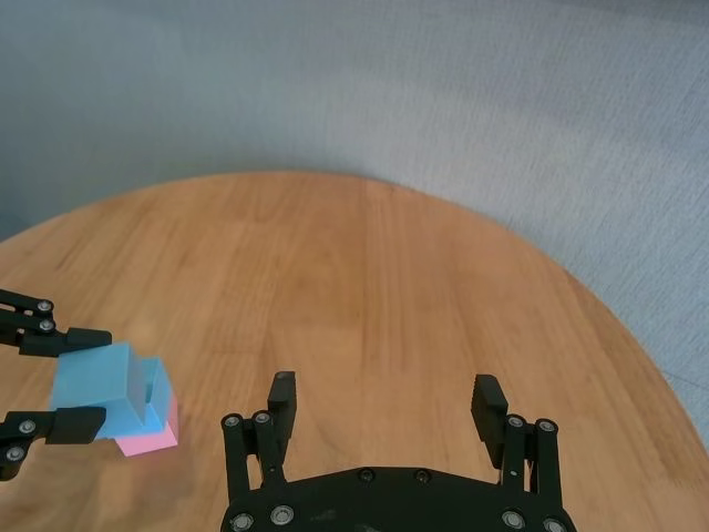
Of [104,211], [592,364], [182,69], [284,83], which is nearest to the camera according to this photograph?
[592,364]

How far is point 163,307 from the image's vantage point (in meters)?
0.35

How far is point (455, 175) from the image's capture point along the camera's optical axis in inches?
19.02

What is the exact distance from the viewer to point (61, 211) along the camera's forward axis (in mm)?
1028

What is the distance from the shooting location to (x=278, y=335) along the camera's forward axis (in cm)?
33.9

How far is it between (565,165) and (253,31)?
384mm

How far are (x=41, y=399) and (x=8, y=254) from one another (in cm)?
17.7

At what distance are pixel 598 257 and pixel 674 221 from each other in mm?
74

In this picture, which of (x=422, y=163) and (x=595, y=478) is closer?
(x=595, y=478)

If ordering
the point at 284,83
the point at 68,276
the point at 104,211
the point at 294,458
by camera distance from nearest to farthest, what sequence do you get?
1. the point at 294,458
2. the point at 68,276
3. the point at 104,211
4. the point at 284,83

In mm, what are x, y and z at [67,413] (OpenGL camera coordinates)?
(-117, -59, -175)

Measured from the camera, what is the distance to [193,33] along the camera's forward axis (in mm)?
562

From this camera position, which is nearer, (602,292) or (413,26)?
(413,26)

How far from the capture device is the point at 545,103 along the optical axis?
398 mm

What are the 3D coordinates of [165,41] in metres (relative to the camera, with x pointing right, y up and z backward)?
(-0.258, 0.311, -0.593)

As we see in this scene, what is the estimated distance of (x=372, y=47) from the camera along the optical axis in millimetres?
452

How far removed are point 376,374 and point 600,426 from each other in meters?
0.16

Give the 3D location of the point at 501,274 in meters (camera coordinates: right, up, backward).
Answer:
(0.138, -0.005, -0.411)

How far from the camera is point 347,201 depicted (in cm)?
49.1

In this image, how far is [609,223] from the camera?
42.6 centimetres

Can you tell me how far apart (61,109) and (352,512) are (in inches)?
37.39

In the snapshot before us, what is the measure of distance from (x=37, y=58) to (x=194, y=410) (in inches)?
31.07

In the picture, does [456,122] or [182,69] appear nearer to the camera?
[456,122]
